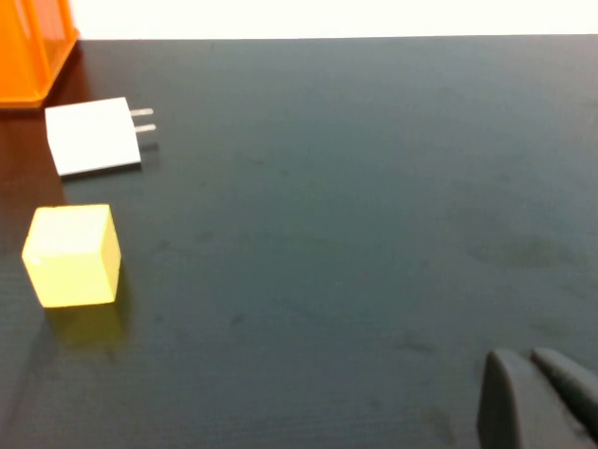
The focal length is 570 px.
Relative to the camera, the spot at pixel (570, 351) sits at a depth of twenty-eight centimetres.
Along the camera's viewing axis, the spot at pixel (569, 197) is thirty-eight centimetres out.
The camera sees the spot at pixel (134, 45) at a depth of fifty-five centimetres.
